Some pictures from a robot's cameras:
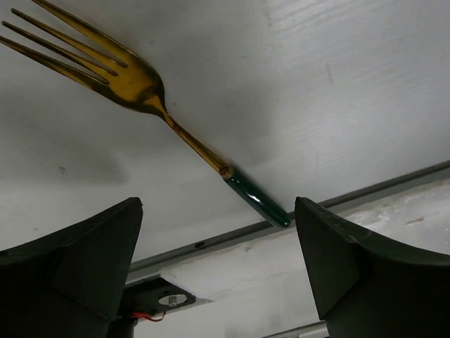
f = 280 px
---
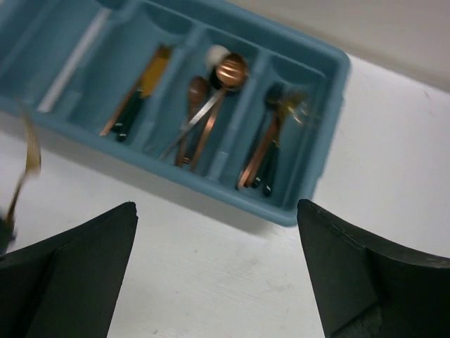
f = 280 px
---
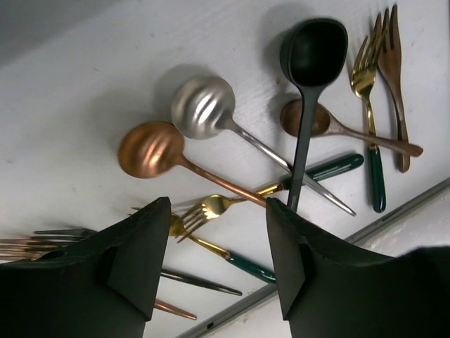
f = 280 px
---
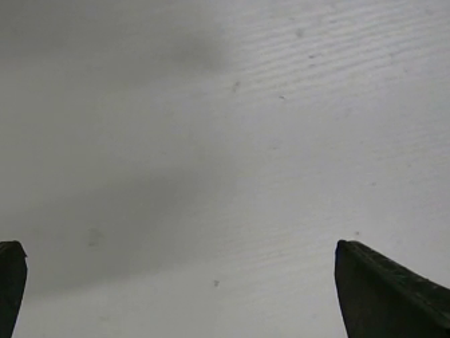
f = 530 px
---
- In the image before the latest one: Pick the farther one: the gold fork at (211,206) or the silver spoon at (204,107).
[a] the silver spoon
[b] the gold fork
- [b]
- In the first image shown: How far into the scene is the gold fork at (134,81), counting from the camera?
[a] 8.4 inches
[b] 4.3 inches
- [b]
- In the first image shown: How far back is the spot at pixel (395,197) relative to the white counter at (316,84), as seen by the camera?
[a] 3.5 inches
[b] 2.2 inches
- [a]
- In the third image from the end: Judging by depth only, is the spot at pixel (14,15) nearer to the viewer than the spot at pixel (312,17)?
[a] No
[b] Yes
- [b]
